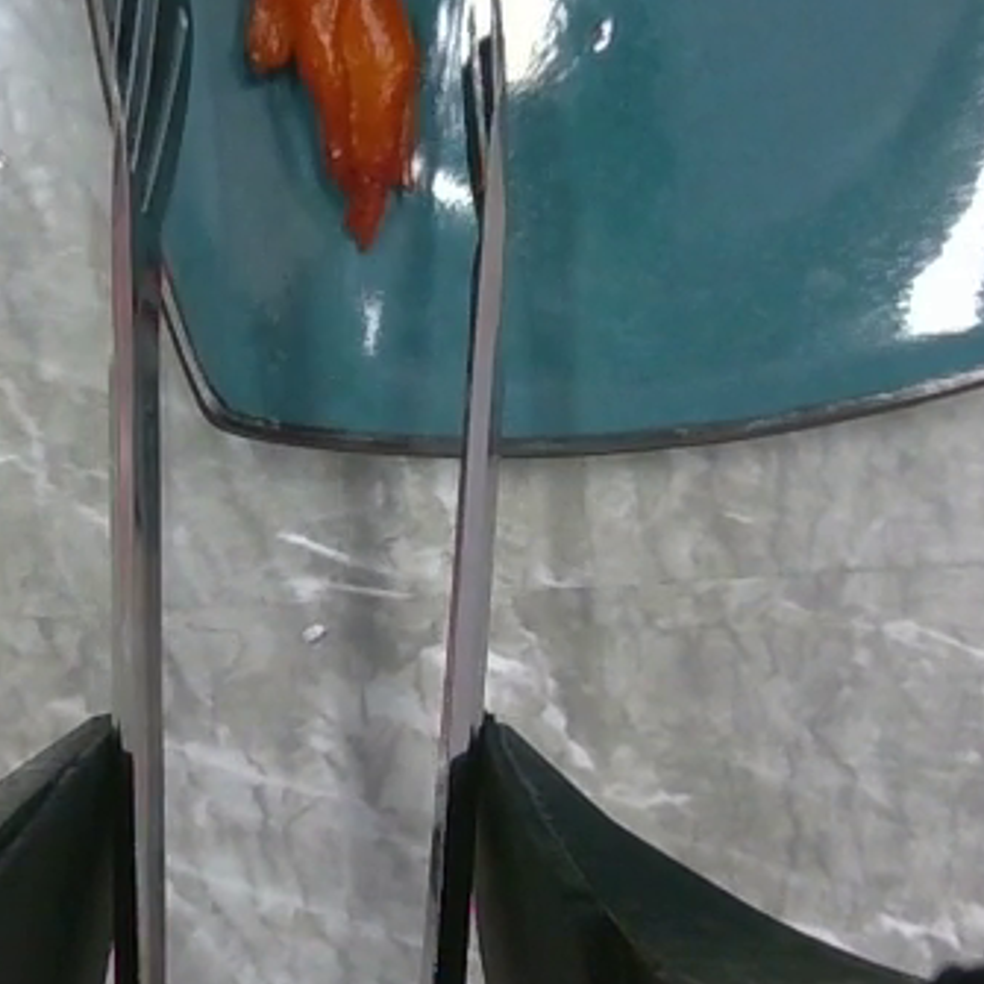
The lateral offset of the teal square plate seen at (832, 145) from the gripper fingertips is 9.3 centimeters to the right.
Projected onto the approach axis, the distance from the fingertips to the teal square plate comes to 11.3 centimeters.
